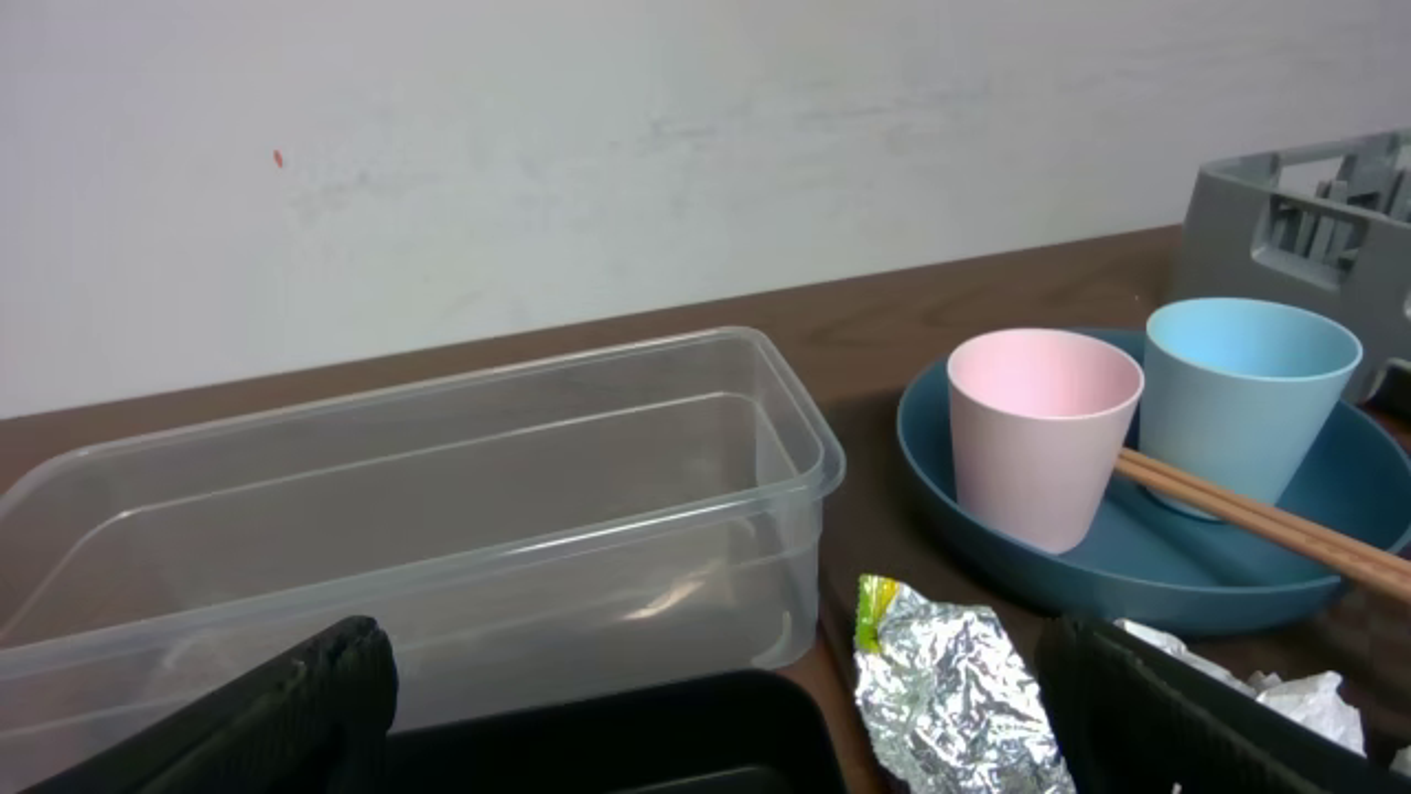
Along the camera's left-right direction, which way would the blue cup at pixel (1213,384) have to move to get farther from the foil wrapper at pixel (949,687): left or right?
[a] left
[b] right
[b]
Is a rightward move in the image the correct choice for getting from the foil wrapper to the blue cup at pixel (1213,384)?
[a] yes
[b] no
[a]
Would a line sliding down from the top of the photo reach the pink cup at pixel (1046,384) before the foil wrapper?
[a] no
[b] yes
[b]
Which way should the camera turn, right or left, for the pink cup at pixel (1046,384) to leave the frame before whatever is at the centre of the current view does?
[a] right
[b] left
[b]
